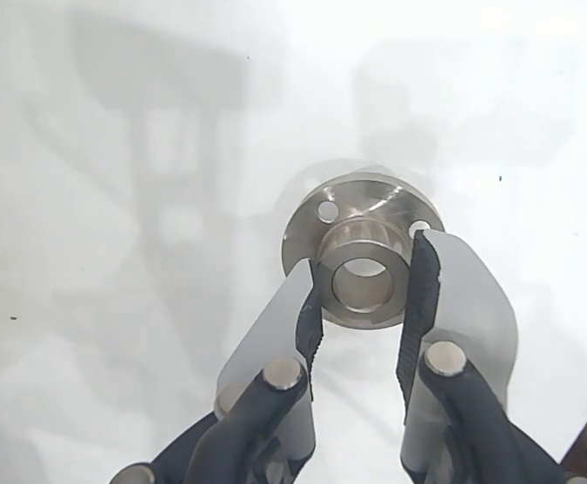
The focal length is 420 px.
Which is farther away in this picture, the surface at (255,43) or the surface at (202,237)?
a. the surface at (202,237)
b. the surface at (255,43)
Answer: a.
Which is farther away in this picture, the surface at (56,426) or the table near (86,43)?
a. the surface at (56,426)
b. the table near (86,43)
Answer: a.
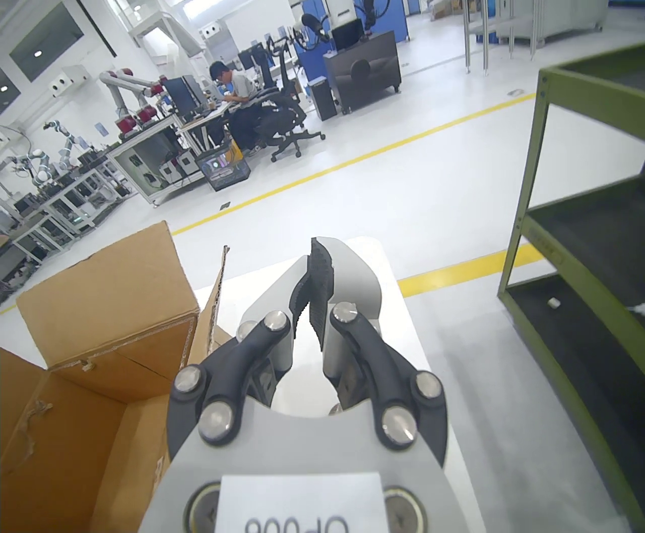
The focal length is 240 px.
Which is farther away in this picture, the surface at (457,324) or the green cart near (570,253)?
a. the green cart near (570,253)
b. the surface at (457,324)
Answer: b.
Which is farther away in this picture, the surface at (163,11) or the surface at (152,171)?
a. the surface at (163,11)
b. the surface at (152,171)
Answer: a.
